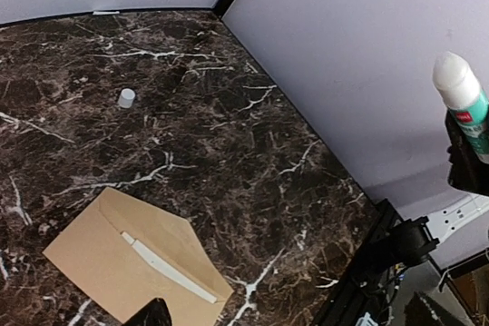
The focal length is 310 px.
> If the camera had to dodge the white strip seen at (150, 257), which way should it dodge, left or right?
right
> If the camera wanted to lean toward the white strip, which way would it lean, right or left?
left
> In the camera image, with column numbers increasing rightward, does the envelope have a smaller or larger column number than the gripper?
smaller
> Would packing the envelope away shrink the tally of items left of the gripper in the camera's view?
yes
